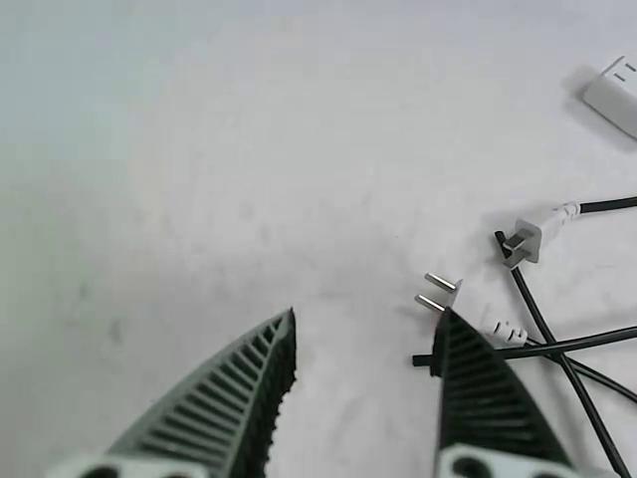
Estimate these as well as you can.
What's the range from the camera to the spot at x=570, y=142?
It's about 10.5 in away.

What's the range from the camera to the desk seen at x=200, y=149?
It's about 10.1 in away.

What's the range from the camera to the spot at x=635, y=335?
It's about 8.3 in away.

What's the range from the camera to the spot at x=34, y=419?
It's about 7.7 in away.

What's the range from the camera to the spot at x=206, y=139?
It's about 10.2 in away.

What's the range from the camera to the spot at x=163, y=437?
It's about 3.2 in away.

